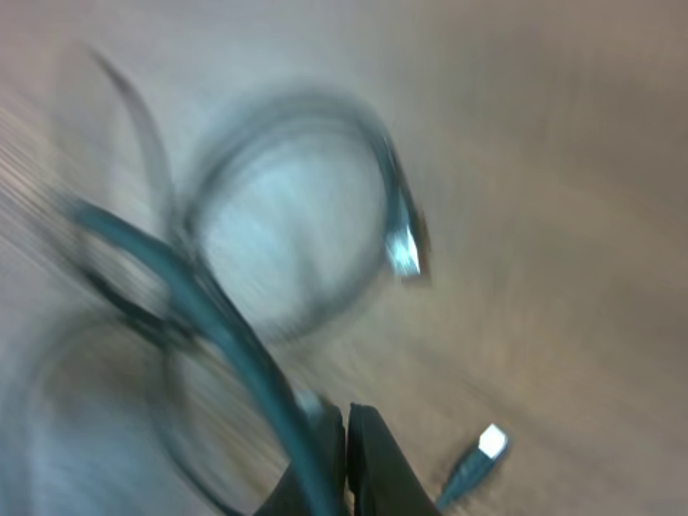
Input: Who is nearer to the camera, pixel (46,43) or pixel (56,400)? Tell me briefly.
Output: Pixel (56,400) is nearer.
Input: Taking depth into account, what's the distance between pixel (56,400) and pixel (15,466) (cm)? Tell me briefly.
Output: Best guess: 3.2 centimeters.
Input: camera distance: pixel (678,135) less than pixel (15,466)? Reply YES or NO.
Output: YES.
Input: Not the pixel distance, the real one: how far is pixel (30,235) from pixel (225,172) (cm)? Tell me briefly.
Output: It comes to 10.6 centimeters.
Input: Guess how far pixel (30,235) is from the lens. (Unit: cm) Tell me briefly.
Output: I'd say 22.9 centimeters.
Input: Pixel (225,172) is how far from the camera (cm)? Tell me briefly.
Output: Roughly 21.1 centimeters.
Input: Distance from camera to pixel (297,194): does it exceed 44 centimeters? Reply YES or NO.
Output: NO.
